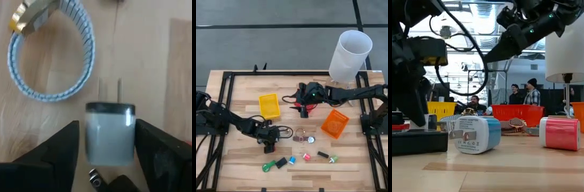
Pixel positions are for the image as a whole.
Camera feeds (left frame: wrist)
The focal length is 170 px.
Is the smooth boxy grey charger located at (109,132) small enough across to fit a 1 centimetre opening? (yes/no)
no

